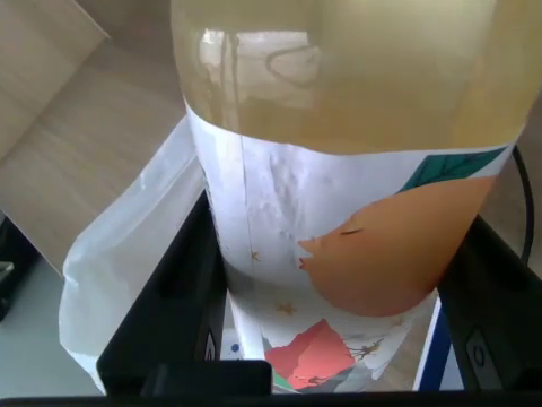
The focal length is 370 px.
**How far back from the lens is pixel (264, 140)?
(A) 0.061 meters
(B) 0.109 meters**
A

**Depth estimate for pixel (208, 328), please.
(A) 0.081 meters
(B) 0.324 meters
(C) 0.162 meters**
A

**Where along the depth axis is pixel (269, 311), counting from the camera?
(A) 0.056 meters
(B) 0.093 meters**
B

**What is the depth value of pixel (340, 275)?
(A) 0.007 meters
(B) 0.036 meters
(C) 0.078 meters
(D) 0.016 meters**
C

